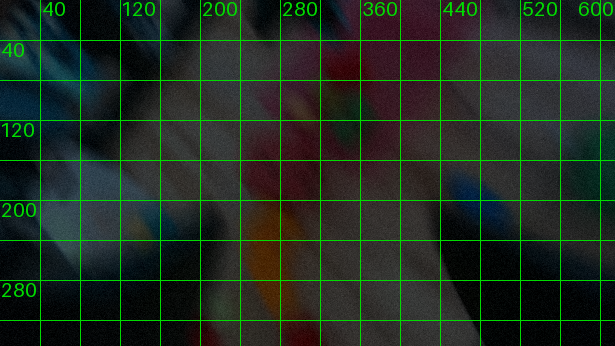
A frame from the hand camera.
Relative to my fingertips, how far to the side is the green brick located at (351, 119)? Right 47 mm.
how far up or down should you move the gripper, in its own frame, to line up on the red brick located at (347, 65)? Up 42 mm.
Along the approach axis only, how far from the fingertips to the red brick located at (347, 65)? 362 mm.
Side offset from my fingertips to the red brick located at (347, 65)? Right 45 mm.
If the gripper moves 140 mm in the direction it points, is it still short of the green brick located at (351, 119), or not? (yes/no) Yes.
